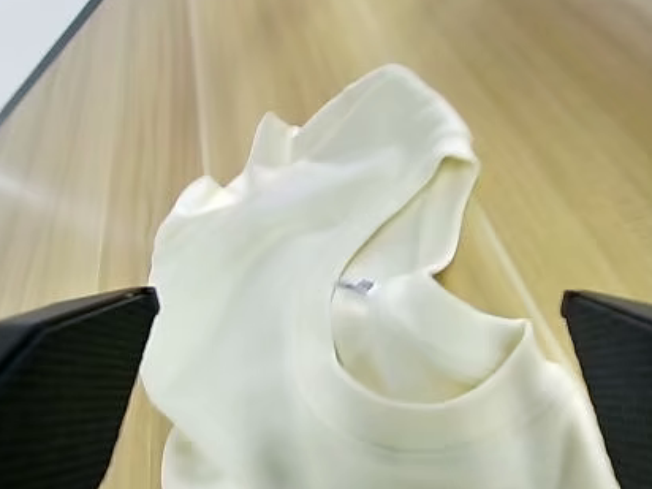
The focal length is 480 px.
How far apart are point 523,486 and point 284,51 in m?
0.32

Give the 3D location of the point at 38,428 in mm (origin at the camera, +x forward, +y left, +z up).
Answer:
(66, 38, -25)

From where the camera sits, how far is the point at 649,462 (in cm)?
6.7

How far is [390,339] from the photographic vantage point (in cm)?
19.0

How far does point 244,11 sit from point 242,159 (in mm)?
178

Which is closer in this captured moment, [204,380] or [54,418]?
[54,418]

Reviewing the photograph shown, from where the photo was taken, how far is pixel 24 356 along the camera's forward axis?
0.213 ft

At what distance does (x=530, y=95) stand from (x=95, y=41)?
2.184 ft

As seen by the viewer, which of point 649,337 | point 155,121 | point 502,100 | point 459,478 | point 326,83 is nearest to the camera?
point 649,337

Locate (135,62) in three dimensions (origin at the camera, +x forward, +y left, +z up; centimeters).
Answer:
(55.2, 21.3, 20.4)

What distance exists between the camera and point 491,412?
0.16 meters

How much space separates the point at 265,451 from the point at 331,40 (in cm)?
25.9

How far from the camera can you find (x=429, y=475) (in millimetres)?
163

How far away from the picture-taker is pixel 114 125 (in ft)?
1.67

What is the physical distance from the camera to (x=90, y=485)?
0.250 ft

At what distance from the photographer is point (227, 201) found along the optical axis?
1.025 feet

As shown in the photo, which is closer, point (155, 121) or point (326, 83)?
point (326, 83)
